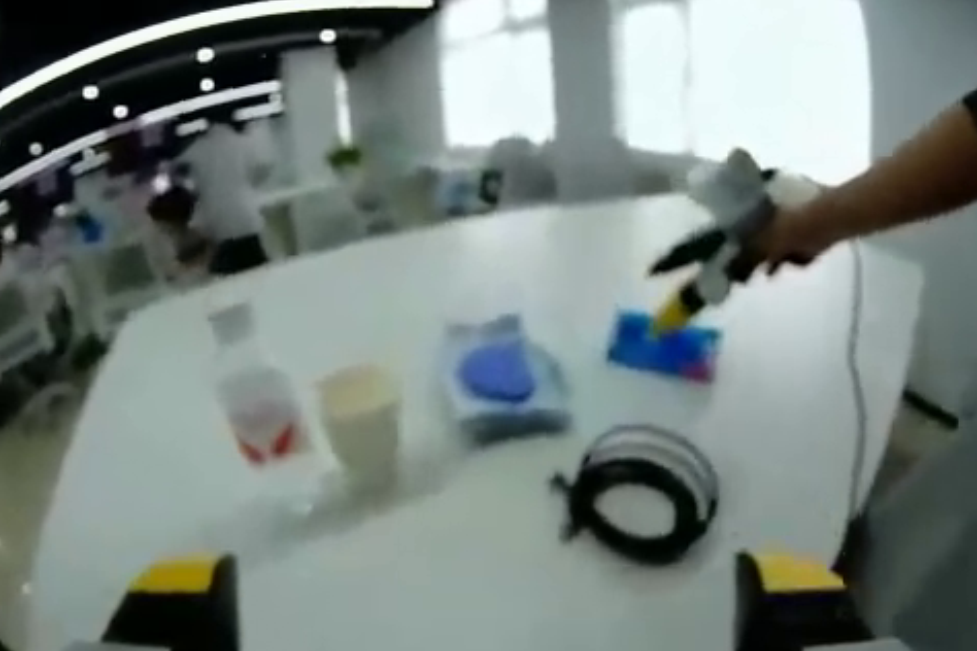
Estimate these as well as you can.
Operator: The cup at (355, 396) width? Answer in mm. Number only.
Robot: 57
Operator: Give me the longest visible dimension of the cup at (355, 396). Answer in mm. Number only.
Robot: 107
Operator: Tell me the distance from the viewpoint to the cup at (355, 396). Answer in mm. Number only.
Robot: 326
